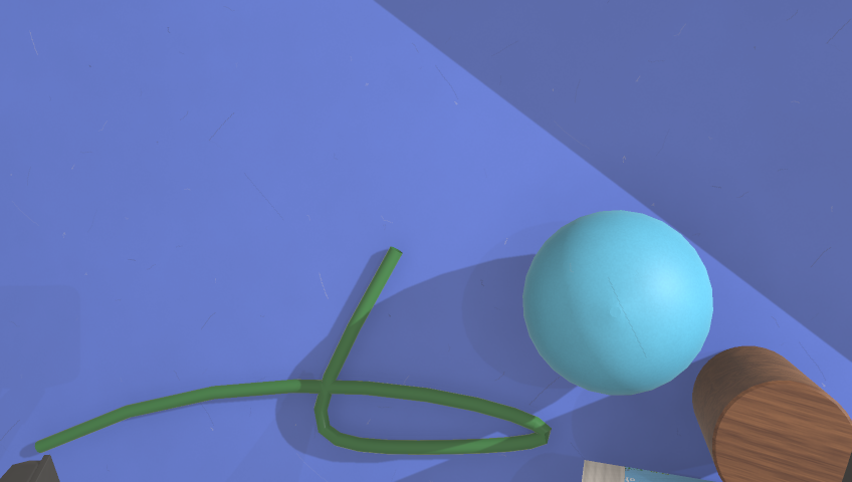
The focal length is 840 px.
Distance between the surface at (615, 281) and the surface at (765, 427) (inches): 2.5
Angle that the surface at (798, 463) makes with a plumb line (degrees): 90
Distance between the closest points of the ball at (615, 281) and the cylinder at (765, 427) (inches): 0.4
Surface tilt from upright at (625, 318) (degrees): 81
